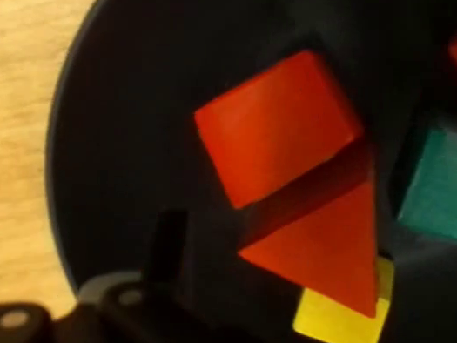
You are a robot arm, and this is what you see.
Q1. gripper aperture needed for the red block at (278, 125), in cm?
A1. Just about 4.2 cm.

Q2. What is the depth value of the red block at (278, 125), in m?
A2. 0.179 m.

